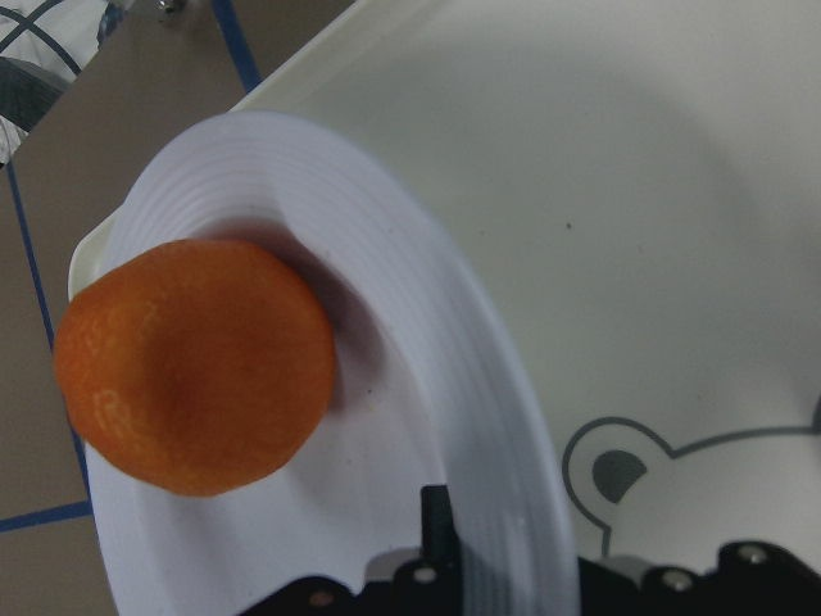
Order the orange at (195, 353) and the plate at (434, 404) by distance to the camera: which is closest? plate
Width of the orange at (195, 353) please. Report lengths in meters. 0.085
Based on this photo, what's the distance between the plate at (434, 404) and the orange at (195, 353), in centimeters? 7.5
